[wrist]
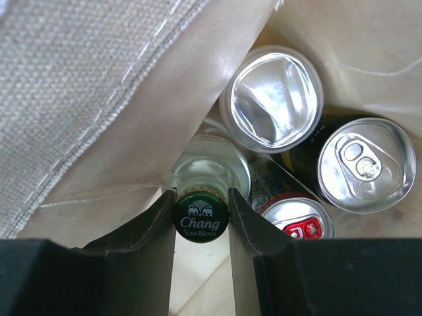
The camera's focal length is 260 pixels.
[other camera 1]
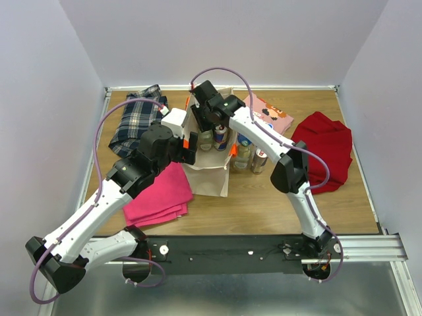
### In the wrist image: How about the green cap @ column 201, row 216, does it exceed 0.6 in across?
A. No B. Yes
B

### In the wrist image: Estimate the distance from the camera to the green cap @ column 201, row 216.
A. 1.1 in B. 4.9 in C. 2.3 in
B

